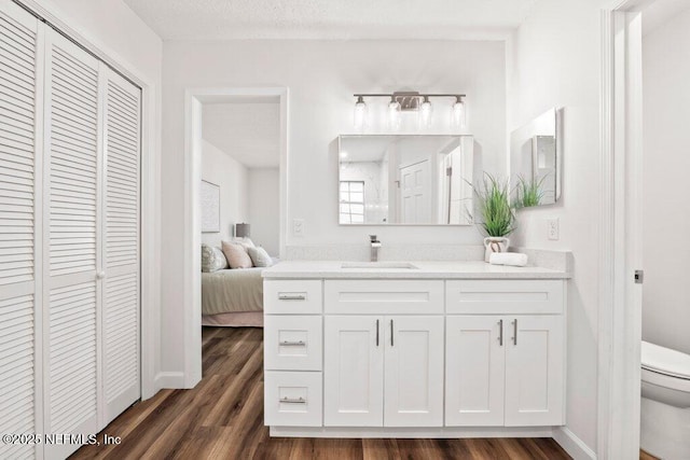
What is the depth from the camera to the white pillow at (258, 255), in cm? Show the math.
Edge pixels: (246, 248), (272, 264)
Actual span parallel to the image plane: about 39.6 cm
Span in the image = sqrt((272 - 246)^2 + (264 - 248)^2) = 31 px
Focal length: about 370 px
Distance from the camera = focal length * actual span / span in the image = 370 * 39.6 / 31 = 472.6 cm
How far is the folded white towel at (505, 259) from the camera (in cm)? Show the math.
Edge pixels: (488, 257), (528, 260)
Actual span parallel to the image plane: about 22.6 cm
Span in the image = sqrt((528 - 488)^2 + (260 - 257)^2) = 40 px
Distance from the camera = focal length * actual span / span in the image = 370 * 22.6 / 40 = 209.1 cm
